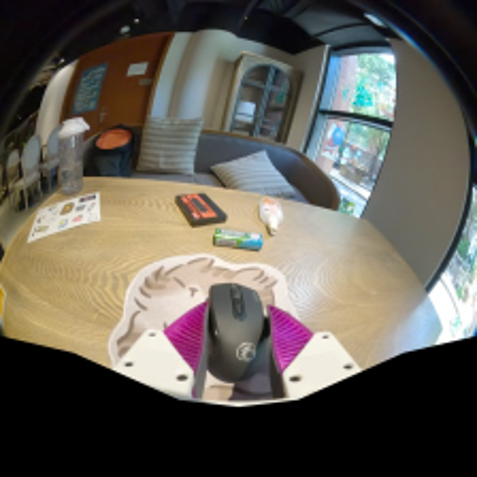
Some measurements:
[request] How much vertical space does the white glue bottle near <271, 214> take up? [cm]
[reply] 2.2 cm
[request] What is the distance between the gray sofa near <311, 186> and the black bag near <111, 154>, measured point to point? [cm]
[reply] 140.7 cm
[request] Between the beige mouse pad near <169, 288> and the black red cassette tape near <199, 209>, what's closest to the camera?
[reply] The beige mouse pad
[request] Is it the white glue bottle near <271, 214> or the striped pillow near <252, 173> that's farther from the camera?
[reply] The striped pillow
